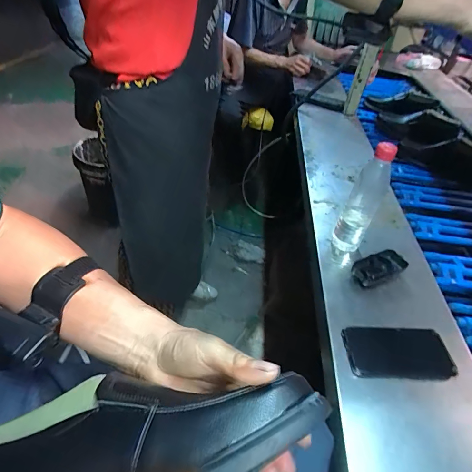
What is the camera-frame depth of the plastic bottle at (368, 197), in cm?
62.5
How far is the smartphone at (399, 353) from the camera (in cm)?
51.8
